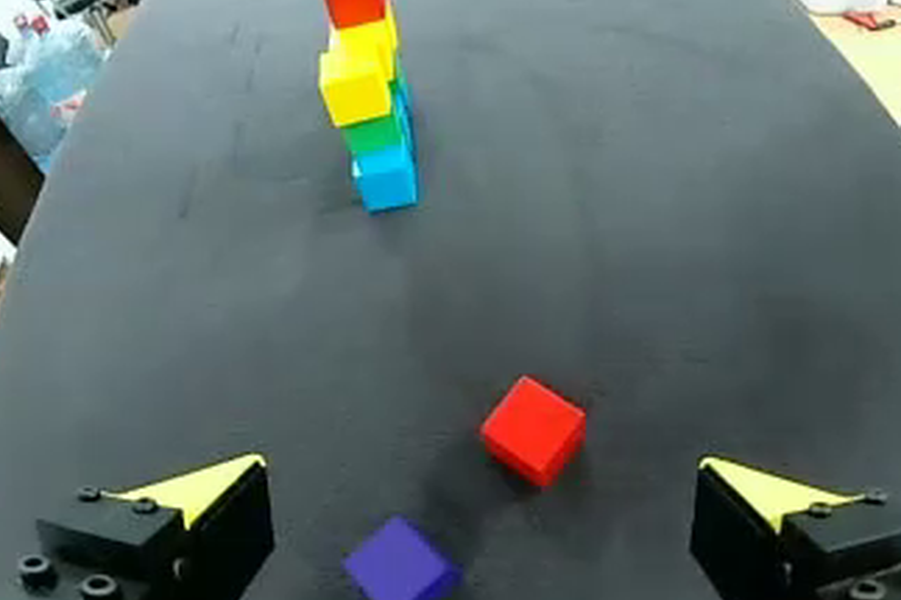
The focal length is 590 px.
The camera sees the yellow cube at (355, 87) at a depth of 28.3 cm.
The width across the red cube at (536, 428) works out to 3.5 cm.
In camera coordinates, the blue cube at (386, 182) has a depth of 32.5 cm.
